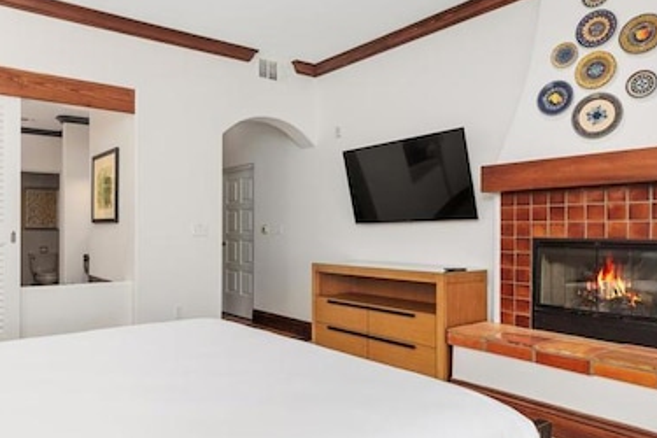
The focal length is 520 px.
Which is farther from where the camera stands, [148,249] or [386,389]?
[148,249]

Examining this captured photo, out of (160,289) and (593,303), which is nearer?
(593,303)

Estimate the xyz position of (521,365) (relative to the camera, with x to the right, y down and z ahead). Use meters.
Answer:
(1.08, 0.85, 3.20)

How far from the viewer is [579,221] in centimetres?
344

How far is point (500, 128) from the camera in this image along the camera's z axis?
3.94m

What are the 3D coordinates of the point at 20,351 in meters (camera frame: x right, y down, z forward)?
(-1.22, 0.53, 1.89)

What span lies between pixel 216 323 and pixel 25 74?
7.71 ft

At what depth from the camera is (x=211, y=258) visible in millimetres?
4414

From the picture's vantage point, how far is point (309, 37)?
4.48 meters

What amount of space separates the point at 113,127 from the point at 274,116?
150 centimetres

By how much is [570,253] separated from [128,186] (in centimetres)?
317

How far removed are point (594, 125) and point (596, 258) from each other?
2.59 feet

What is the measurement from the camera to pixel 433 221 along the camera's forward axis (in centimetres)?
427

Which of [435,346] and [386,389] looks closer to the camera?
[386,389]

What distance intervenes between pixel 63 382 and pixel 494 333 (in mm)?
2684

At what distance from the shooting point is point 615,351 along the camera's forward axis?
304 centimetres

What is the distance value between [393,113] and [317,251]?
1.52 meters

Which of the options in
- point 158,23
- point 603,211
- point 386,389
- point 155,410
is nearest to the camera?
point 155,410

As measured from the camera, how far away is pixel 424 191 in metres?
4.26

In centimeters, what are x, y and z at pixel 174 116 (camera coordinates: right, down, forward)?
(-129, -85, 418)

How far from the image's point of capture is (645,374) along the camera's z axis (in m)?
2.74

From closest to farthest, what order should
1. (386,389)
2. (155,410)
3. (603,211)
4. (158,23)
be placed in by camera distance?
1. (155,410)
2. (386,389)
3. (603,211)
4. (158,23)

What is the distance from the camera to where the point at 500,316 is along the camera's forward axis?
380cm
